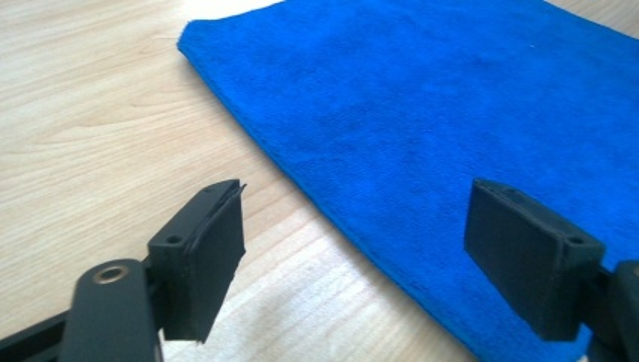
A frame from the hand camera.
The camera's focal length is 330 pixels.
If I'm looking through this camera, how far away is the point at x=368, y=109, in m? It's 0.206 metres away.
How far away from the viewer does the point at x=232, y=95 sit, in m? That's 0.207 metres.
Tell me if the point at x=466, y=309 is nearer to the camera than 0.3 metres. Yes.
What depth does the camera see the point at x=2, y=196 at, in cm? I'd say 16.3 centimetres.
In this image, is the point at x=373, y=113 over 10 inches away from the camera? No.
